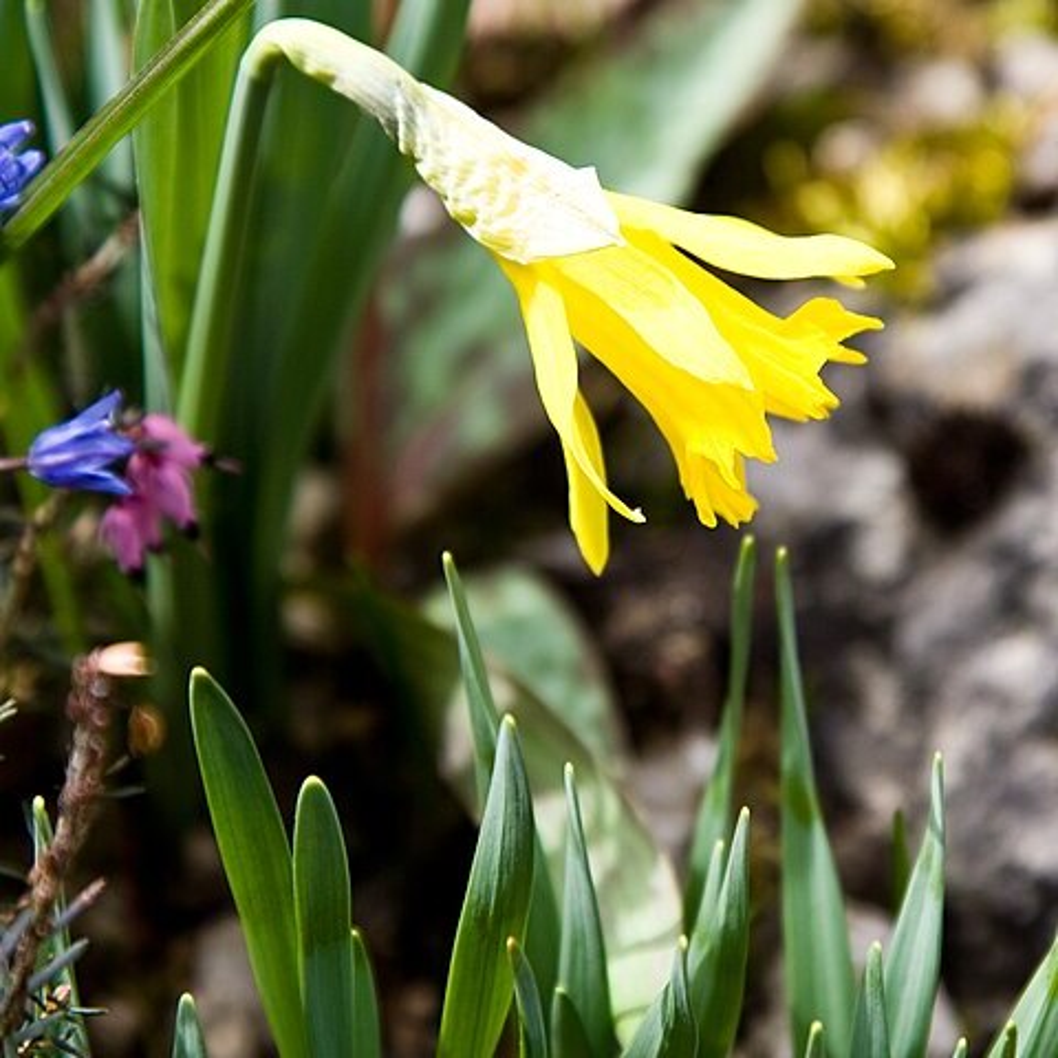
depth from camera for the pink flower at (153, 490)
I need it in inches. 13.2 in
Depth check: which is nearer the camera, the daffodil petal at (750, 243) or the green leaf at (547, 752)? the daffodil petal
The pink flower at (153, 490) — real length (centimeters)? 1.9 cm
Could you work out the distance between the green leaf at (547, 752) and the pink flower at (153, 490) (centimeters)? 6.5 cm
